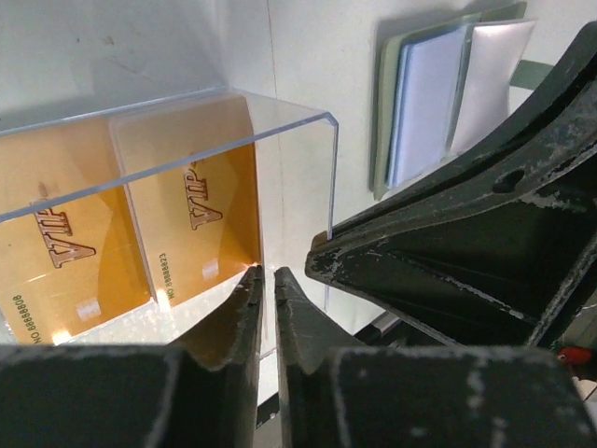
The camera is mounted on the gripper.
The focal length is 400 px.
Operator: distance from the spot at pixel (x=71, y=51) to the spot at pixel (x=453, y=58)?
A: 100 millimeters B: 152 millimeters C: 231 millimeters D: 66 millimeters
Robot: C
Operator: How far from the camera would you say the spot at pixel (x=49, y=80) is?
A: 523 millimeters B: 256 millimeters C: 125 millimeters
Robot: C
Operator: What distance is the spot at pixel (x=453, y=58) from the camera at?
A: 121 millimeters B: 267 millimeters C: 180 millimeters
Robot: B
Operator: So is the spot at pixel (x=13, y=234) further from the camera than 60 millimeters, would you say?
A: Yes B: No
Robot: A
